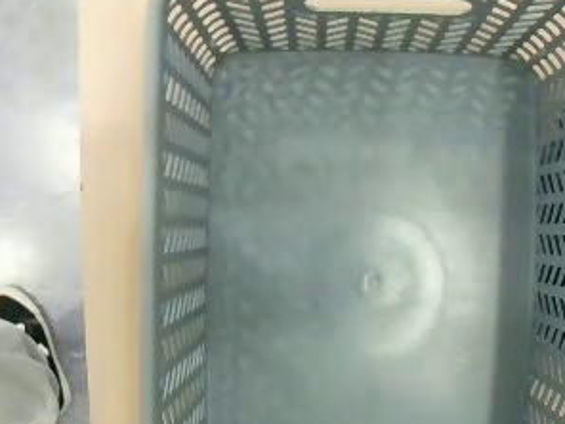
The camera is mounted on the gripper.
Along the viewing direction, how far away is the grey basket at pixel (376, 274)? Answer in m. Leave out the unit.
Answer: 0.41
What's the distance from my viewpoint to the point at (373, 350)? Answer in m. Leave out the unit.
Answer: 0.41
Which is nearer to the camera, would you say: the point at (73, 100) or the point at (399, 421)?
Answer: point at (399, 421)
